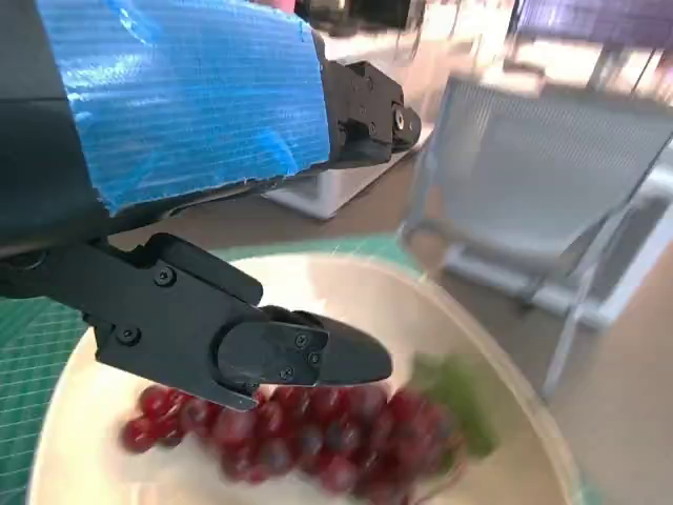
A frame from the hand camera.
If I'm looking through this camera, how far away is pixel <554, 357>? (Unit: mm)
Roughly 1436 millimeters.
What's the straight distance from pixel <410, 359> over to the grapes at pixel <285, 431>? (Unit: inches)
approx 4.2 inches
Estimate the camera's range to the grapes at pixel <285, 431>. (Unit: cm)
It's roughly 20.8 centimeters from the lens.
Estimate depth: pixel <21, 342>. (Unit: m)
Depth: 0.286 meters.
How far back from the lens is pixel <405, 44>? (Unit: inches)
That's 76.4 inches.
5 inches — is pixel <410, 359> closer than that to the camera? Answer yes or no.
No.
